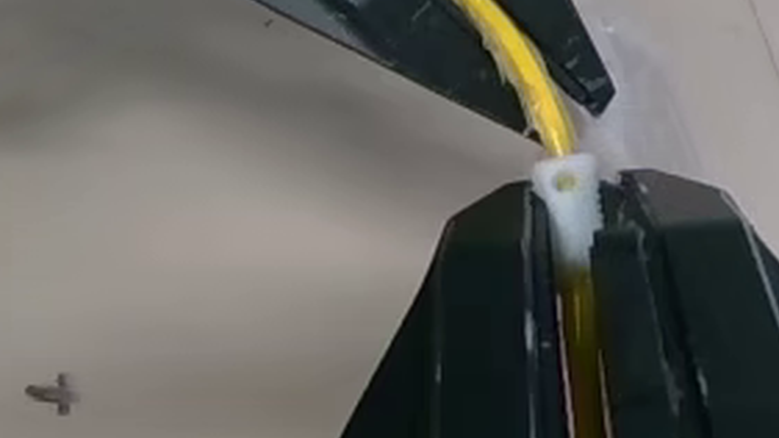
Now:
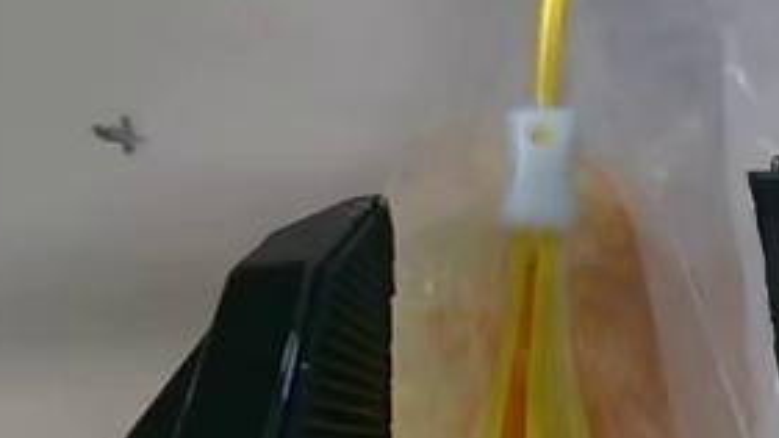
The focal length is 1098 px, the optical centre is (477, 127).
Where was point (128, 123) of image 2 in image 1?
[64, 381]
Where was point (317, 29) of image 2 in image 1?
[265, 267]
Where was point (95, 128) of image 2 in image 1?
[29, 389]
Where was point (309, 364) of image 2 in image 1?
on the gripper
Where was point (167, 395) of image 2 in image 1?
on the gripper
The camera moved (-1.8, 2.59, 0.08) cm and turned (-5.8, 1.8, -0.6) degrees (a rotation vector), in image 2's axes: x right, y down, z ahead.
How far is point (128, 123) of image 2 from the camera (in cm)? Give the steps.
Same point in image 1: (64, 381)
Lens distortion: small
Without the rotation = (64, 381) rotated by (5.8, -1.8, 0.6) degrees = (30, 264)
Disparity in y = 264 − 123 = 141 px
Pixels from centre = 264 − 127 = 137 px
Depth = (focal length × move down − pixels from centre × move ahead) / disparity = (1098 × 2.59 − 137 × 0.08) / 141 = (2843.82 − 10.96) / 141 = 2832.86 / 141 = 20.1 cm
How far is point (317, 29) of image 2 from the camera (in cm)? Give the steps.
Same point in image 1: (265, 267)
Lens distortion: small
Without the rotation = (265, 267) rotated by (5.8, -1.8, 0.6) degrees = (230, 153)
Disparity in y = 153 − 29 = 124 px
Pixels from centre = 153 − 127 = 26 px
Depth = (focal length × move down − pixels from centre × move ahead) / disparity = (1098 × 2.59 − 26 × 0.08) / 124 = (2843.82 − 2.08) / 124 = 2841.74 / 124 = 22.9 cm
